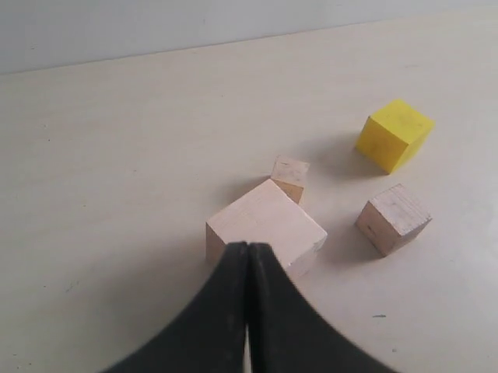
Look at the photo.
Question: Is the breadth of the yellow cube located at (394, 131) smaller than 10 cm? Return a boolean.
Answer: true

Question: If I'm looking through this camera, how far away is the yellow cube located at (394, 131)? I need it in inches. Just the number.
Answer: 18.3

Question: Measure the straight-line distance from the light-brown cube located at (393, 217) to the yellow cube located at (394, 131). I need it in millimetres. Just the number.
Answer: 121

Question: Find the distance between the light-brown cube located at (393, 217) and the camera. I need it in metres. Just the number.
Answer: 0.397

